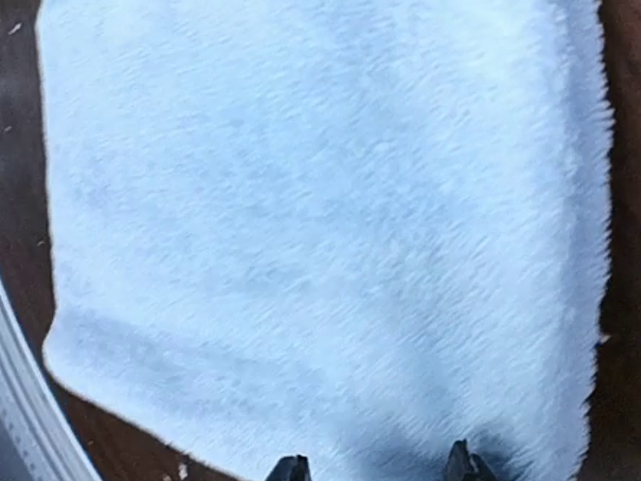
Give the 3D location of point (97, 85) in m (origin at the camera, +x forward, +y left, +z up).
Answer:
(0.136, 0.070, 0.047)

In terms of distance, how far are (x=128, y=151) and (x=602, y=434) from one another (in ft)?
0.463

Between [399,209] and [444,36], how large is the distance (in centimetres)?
3.3

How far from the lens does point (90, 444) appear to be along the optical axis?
0.223m

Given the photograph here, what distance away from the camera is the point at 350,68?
9.1 centimetres

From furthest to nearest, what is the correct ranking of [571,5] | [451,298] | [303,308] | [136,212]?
[136,212]
[303,308]
[451,298]
[571,5]

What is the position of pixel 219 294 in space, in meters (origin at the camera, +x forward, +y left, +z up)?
(0.123, 0.026, -0.014)

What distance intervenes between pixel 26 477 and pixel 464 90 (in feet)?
1.360

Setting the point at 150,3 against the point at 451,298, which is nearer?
the point at 451,298

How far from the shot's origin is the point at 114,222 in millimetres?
140

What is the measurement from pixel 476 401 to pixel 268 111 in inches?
2.92

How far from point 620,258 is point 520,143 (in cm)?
3.2

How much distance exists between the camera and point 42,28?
14.7cm

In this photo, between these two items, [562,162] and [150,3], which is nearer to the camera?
[562,162]

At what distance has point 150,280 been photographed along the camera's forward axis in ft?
0.446

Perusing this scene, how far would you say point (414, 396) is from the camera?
96mm

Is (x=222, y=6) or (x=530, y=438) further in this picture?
(x=222, y=6)

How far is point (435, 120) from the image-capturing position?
0.083 meters

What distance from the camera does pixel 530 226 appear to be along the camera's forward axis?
77mm

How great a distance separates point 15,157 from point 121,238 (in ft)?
0.415

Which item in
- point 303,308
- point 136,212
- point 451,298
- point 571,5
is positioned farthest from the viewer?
point 136,212

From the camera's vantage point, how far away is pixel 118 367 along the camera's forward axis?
144 mm

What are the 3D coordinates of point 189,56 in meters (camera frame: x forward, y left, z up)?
(0.114, 0.034, 0.045)
